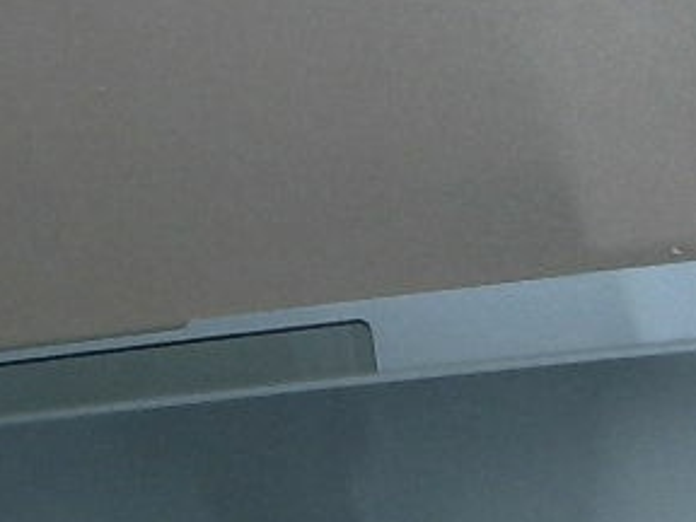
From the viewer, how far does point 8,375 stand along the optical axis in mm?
265

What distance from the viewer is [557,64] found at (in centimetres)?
27.1

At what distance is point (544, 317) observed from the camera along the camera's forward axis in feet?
0.842

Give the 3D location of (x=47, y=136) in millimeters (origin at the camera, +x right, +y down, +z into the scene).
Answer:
(-77, -32, 280)

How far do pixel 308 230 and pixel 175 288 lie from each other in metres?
0.035

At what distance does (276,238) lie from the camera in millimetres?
271

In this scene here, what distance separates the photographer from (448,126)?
0.271 metres

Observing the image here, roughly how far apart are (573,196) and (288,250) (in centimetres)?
6.9

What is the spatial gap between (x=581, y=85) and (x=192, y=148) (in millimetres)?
96

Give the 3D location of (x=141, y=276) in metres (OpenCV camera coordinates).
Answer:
(-0.051, 0.004, 0.272)

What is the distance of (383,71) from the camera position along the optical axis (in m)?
0.274

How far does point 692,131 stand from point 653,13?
3.0 cm

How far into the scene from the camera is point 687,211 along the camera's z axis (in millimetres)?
263

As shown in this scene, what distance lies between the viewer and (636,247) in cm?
26.3

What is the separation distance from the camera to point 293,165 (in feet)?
0.896

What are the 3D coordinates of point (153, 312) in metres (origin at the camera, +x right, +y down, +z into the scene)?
(-0.047, 0.013, 0.270)

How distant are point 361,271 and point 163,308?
0.049 meters

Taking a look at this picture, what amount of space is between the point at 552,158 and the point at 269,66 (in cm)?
7.3
